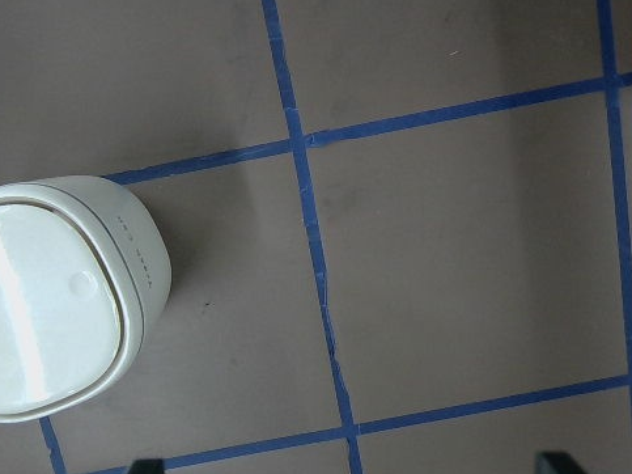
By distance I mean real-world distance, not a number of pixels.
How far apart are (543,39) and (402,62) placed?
0.105 m

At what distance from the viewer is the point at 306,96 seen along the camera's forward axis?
0.451 metres

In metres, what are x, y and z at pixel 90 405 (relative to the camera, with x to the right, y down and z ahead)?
(-0.185, 0.138, 0.492)

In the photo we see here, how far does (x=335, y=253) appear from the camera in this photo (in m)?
0.474

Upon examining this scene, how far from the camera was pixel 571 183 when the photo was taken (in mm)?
470

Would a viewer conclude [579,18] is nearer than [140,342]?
No

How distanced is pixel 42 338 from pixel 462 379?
0.324m

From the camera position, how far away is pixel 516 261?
1.577ft

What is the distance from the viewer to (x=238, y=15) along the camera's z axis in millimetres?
438

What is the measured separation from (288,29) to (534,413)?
1.202 feet

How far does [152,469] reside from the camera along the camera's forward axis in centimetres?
13.7

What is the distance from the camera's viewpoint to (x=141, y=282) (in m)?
0.361

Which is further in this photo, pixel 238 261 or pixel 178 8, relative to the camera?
pixel 238 261

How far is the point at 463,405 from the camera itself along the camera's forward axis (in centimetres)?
50.3

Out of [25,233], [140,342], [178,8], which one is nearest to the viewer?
[25,233]

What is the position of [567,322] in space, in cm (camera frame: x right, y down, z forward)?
(20.3, 7.0, 49.2)

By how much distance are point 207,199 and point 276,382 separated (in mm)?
160

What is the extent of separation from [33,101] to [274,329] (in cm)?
25.0

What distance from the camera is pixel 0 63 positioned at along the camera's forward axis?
0.438m

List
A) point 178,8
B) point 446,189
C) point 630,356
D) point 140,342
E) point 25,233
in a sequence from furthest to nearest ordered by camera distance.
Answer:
point 630,356 → point 446,189 → point 178,8 → point 140,342 → point 25,233

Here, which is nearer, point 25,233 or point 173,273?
point 25,233

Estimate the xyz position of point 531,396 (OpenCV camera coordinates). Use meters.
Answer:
(0.179, 0.132, 0.504)

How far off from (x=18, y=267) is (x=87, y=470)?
254 millimetres
